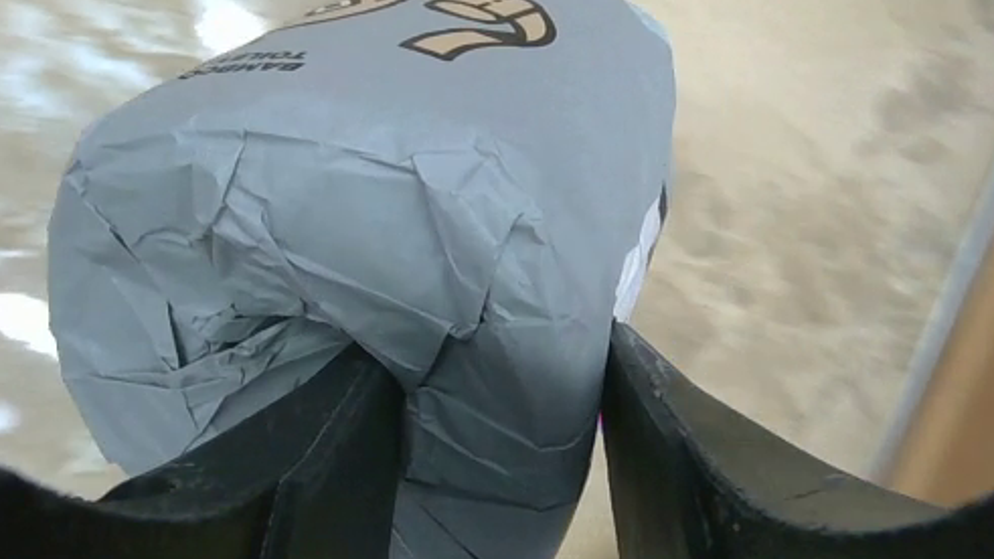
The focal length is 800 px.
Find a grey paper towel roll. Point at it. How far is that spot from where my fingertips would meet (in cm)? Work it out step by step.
Where the fingertips would meet: at (502, 339), depth: about 14.9 cm
Grey paper towel roll: at (420, 175), depth: about 10.5 cm
Ahead = object depth - fingertip depth = 10.5 - 14.9 = -4.4 cm
Right of the fingertips: about -1.0 cm
Down from the fingertips: about -2.7 cm
Total distance = sqrt(ahead^2 + right^2 + down^2) = sqrt((-4.4)^2 + (-1.0)^2 + (-2.7)^2) = 5.3 cm
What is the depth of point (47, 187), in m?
0.221
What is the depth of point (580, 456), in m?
0.123
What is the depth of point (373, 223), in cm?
10.7
